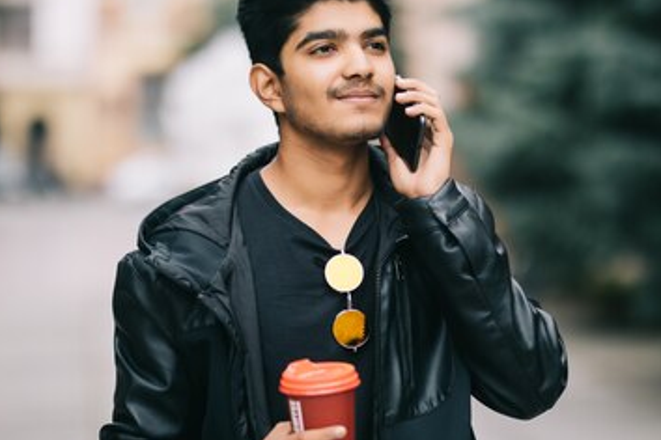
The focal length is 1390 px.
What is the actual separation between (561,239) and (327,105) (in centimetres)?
1084

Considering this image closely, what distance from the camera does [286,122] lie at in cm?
250

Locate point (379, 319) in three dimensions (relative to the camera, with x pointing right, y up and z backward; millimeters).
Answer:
(84, -170, -2376)

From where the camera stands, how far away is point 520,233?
13.4 m

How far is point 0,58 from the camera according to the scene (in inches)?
2176

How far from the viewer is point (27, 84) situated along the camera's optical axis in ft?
182

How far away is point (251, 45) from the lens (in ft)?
8.16

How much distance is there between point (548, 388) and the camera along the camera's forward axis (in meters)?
2.43

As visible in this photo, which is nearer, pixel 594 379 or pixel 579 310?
pixel 594 379

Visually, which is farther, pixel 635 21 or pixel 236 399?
pixel 635 21

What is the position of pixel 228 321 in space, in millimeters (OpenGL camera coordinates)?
(-169, -169, -2313)

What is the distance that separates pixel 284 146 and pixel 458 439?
1.98 feet

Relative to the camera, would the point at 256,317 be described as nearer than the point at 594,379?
Yes

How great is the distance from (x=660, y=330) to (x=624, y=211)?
3684 mm

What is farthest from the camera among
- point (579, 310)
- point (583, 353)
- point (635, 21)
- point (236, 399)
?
point (579, 310)

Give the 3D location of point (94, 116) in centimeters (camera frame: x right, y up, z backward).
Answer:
(-940, 413, -5564)

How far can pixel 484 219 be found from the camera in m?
2.44

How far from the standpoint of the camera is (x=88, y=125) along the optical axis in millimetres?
55701

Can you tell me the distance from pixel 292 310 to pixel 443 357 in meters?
0.29

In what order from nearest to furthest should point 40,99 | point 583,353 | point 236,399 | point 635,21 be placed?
point 236,399, point 635,21, point 583,353, point 40,99

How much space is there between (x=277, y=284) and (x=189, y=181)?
15.3 meters

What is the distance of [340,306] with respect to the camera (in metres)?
2.37

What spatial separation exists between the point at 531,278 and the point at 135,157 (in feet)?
135
